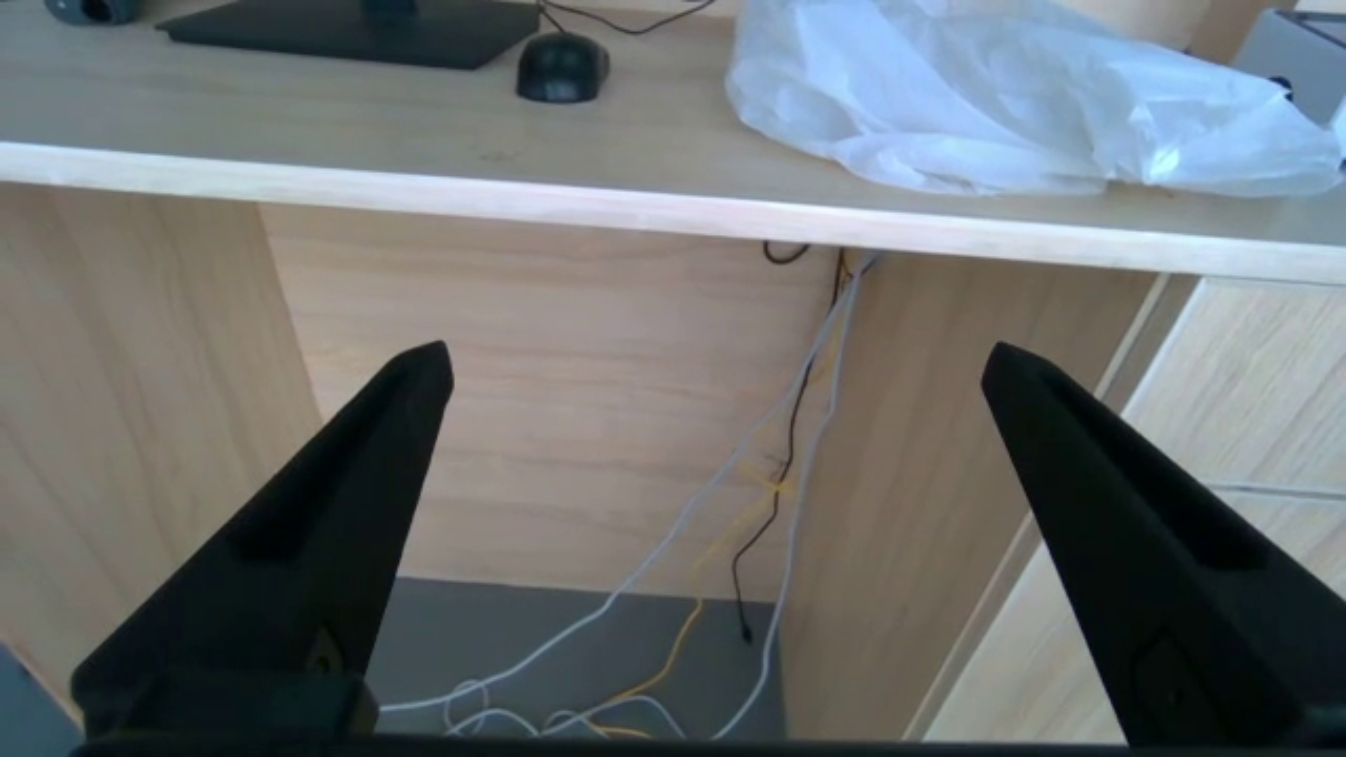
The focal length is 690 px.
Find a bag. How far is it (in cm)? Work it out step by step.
Location: (960, 95)
Opposite edges: (728, 95), (1288, 99)
Size in the image = √((1288 − 728)² + (99 − 95)²) = 560 px
Real size ≈ 24.8 cm
Depth = focal length × real size / size in the image = 690 × 24.8 / 560 = 30.6 cm
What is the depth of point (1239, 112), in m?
0.253
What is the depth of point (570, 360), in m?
0.938
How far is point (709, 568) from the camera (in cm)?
117.3
